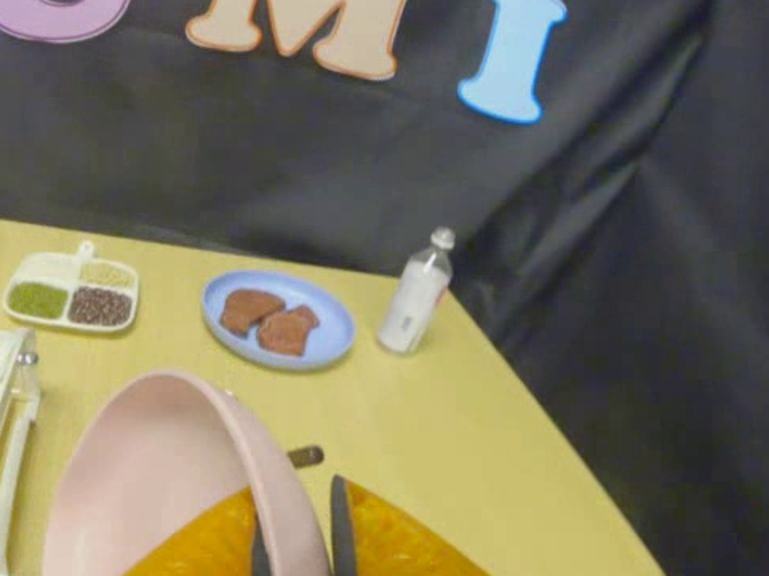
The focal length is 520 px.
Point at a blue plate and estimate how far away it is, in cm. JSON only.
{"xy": [334, 333], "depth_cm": 67.7}
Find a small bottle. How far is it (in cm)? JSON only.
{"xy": [426, 274], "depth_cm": 65.5}
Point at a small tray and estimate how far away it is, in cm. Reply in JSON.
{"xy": [71, 274], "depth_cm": 64.0}
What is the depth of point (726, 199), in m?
0.768
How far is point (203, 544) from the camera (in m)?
0.107
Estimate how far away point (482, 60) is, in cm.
83.1
